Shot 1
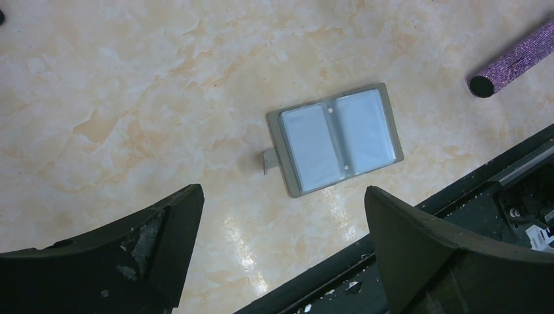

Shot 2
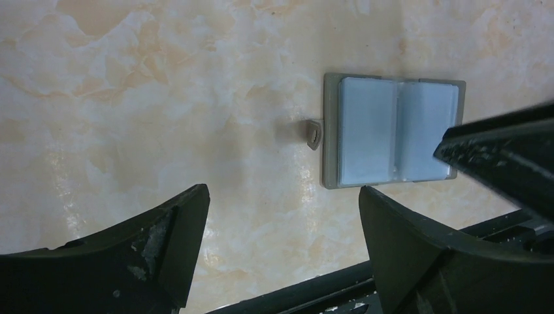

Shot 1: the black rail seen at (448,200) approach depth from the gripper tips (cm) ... 12.9
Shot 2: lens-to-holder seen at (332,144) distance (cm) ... 25.7
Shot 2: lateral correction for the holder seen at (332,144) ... right
